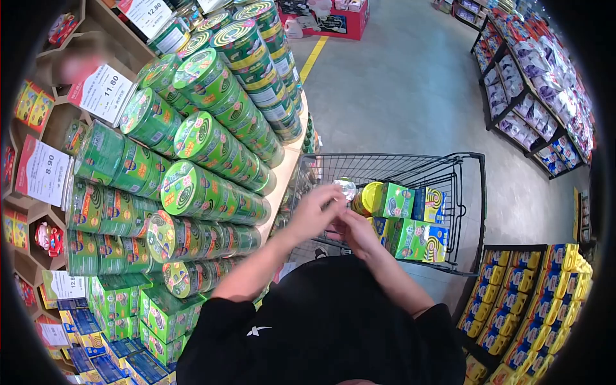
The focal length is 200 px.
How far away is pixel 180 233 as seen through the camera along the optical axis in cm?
39.6

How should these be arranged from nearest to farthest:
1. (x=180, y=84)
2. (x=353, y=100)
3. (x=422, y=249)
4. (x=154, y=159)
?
(x=180, y=84) → (x=154, y=159) → (x=422, y=249) → (x=353, y=100)

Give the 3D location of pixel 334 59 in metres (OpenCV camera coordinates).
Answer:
(0.319, -1.333, 1.615)

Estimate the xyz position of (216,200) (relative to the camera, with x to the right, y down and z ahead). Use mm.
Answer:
(-221, 18, 471)

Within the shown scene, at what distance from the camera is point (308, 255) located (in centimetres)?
146.2

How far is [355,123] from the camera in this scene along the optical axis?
1.49m

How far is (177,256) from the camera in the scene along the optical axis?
384mm

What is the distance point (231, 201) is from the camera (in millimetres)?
542

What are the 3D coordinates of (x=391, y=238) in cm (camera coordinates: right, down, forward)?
(30.1, 15.5, 60.9)

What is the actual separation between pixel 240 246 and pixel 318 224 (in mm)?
421

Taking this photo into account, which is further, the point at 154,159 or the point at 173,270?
the point at 173,270

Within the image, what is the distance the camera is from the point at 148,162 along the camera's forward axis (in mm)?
391

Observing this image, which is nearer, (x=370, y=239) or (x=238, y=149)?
(x=370, y=239)

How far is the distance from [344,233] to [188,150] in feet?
1.46

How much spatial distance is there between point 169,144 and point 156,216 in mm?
196

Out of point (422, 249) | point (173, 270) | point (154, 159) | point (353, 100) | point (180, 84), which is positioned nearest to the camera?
point (180, 84)

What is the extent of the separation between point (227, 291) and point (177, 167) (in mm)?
318

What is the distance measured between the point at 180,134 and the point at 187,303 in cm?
50.3

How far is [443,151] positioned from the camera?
1452 millimetres

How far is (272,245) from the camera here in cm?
37.5

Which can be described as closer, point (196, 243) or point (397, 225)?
point (196, 243)

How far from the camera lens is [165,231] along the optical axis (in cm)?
38.8

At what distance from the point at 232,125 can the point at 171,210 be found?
0.991 feet
